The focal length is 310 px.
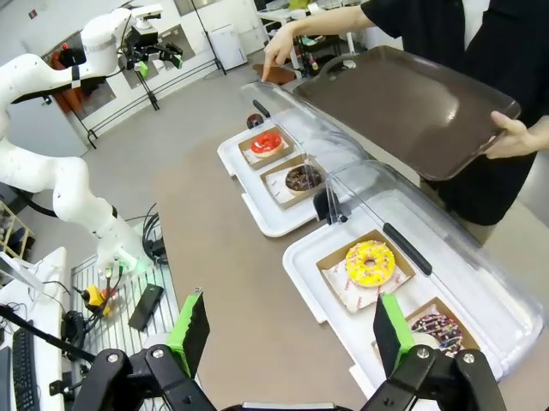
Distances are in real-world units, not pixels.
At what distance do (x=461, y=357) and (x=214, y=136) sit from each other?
1072 mm

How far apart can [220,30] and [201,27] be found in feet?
0.93

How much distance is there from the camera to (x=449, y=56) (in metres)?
0.50

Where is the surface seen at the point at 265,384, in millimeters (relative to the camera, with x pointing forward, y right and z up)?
(496, -17, -305)

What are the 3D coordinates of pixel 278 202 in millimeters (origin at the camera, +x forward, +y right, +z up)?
(741, 8, 25)

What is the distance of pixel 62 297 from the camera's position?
2.990ft

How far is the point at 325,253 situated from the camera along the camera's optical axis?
24.58 inches

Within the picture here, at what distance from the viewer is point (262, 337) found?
558 millimetres

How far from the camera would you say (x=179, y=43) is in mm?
3499

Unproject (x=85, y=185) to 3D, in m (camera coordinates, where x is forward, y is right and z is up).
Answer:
(0.758, -0.530, 0.078)

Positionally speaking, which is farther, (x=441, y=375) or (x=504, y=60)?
(x=504, y=60)

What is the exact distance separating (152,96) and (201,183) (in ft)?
11.25

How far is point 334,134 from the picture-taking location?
65.8 cm

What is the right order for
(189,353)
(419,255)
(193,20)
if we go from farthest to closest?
(193,20), (419,255), (189,353)

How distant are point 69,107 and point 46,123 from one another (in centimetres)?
39.7

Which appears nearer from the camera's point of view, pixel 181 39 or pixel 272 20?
pixel 272 20

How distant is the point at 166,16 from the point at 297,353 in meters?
4.07

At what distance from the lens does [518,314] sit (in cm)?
41.0

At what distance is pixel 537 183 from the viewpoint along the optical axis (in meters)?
1.49

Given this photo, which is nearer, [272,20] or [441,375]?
[441,375]

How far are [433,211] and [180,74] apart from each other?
13.265ft

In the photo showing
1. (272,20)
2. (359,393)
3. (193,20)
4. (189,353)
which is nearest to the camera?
(189,353)

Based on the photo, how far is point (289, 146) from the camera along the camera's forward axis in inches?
34.46
